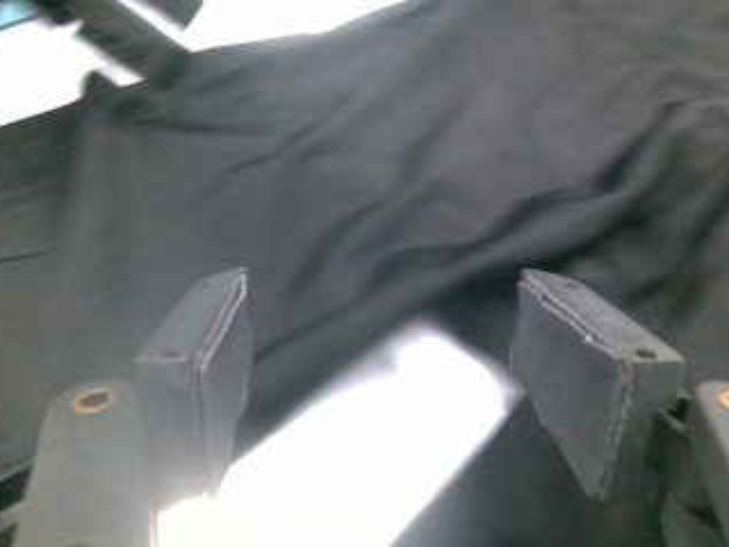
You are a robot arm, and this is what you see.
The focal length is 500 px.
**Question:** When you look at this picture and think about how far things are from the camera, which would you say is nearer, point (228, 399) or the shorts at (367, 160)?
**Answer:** point (228, 399)

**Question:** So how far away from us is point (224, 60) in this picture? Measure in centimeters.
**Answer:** 24.8

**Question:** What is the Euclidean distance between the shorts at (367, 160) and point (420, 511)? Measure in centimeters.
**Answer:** 13.3

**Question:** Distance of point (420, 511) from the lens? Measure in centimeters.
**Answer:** 13.0

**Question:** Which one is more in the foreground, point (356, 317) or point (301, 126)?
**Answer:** point (356, 317)

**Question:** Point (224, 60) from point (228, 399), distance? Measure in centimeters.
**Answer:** 21.9

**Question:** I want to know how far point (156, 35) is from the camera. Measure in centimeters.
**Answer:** 17.9

